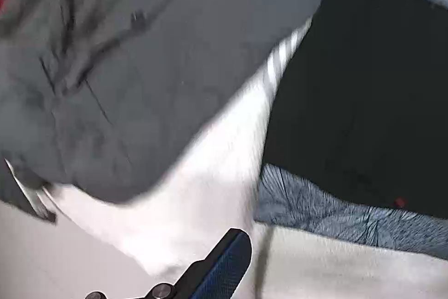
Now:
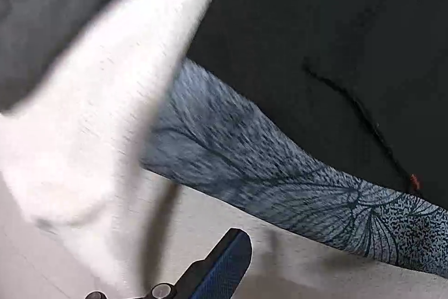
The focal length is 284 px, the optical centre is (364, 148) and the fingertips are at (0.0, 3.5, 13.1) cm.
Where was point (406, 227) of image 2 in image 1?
[398, 228]
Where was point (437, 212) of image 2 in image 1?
[416, 217]
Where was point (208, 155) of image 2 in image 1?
[290, 210]
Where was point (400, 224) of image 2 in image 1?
[394, 227]
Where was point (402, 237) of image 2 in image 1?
[396, 234]
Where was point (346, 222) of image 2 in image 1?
[363, 230]
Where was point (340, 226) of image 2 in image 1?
[360, 233]
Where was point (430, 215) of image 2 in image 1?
[411, 219]
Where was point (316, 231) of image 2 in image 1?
[348, 237]
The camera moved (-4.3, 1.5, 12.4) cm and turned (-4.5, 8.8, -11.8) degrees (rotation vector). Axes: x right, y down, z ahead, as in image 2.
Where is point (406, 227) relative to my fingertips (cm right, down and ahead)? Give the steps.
Match in image 1: (398, 228)
Lens distortion: small
Without the rotation = (398, 228) rotated by (4.5, -8.8, 11.8) degrees = (340, 205)
Shift in x = 340 − 406 = -66 px
Pixels from centre = 340 − 364 = -24 px
Depth = (focal length × move right − pixels from centre × move ahead) ÷ shift = (284 × (-4.3) − (-24) × 12.4) ÷ (-66) = (-1221.2 − (-297.6)) ÷ (-66) = -923.6 ÷ (-66) = 14.0 cm
Right of the camera ≈ 2.2 cm
Down from the camera ≈ 4.0 cm
From the fingertips = (right, down, depth) − fingertips = (2.2, 4.0, 14.0) − (0.0, 3.5, 13.1) = (2.2, 0.5, 0.9) cm
Between the fingers? maybe
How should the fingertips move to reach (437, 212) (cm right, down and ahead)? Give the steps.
Match in image 1: (416, 217)
Lens distortion: small
Without the rotation = (416, 217) rotated by (4.5, -8.8, 11.8) degrees = (359, 198)
Shift in x = 359 − 437 = -78 px
Pixels from centre = 359 − 364 = -5 px
Depth = (focal length × move right − pixels from centre × move ahead) ÷ shift = (284 × (-4.3) − (-5) × 12.4) ÷ (-78) = (-1221.2 − (-62)) ÷ (-78) = -1159.2 ÷ (-78) = 14.9 cm
Right of the camera ≈ 4.0 cm
Down from the camera ≈ 3.5 cm
From the fingertips = (right, down, depth) − fingertips = (4.0, 3.5, 14.9) − (0.0, 3.5, 13.1) = (4.0, 0.0, 1.8) cm
Between the fingers? no
